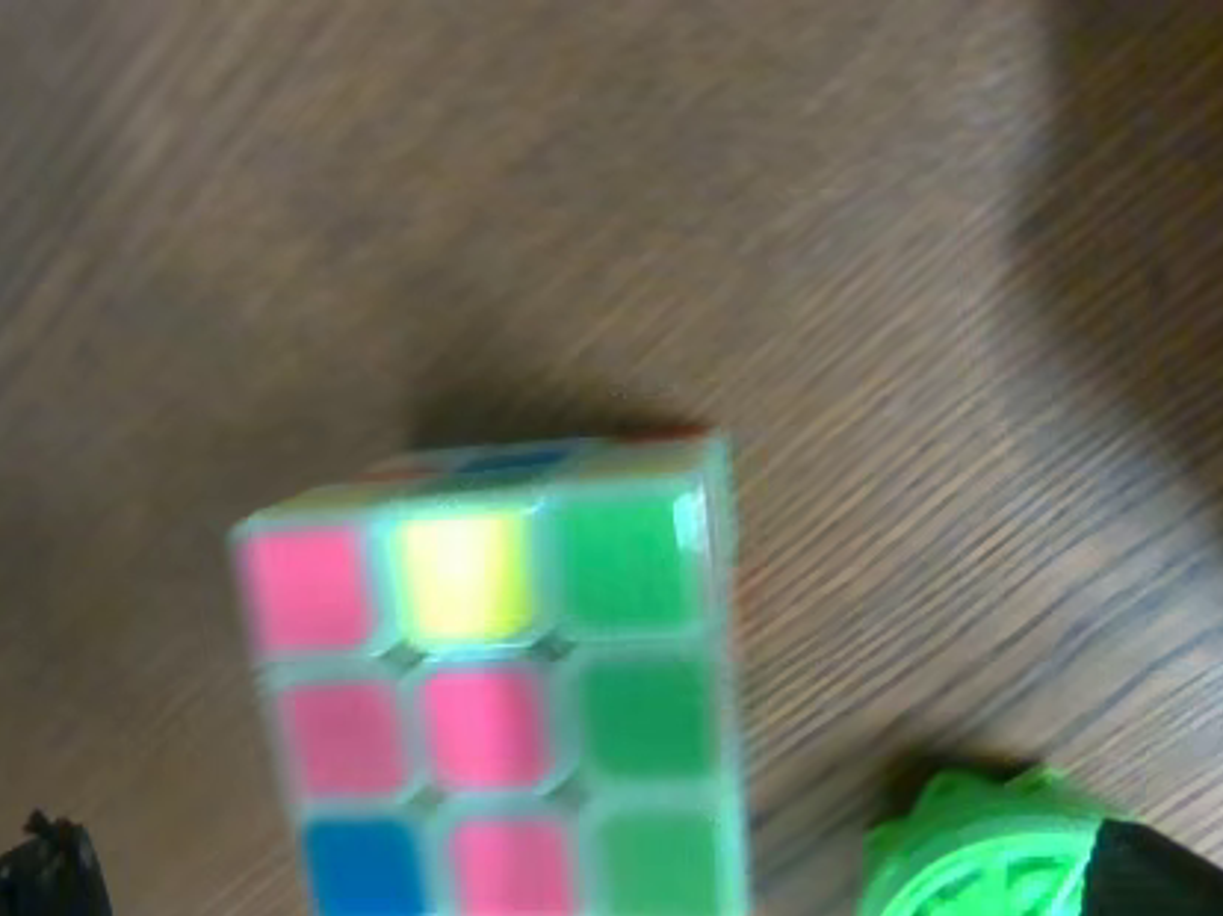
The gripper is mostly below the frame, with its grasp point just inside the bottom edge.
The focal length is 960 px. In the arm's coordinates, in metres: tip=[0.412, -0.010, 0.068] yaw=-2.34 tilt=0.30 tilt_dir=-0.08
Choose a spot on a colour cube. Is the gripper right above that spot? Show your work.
Colour cube: pixel (491, 586)
Spot straight below the gripper: (603, 785)
Gap right in the image: about -0.013 m
Gap up in the image: about 0.024 m
Image right, in the arm's axes = (cos(yaw), sin(yaw)) = (cos(-2.34), sin(-2.34)) = (-0.696, -0.718)
Image up, in the arm's axes = (-sin(yaw), cos(yaw)) = (0.718, -0.696)
Move = gap right * image right + gap up * image up = -0.013 * (-0.696, -0.718) + 0.024 * (0.718, -0.696) = (0.026, -0.007) m
Target = tip + move = (0.412, -0.010) + (0.026, -0.007) = (0.438, -0.017) m
Distance to move = sqrt(0.026^2 + (-0.007)^2) = 0.027 m
Lined up (within 0.02 m)? 0.027 >= 0.02, so no
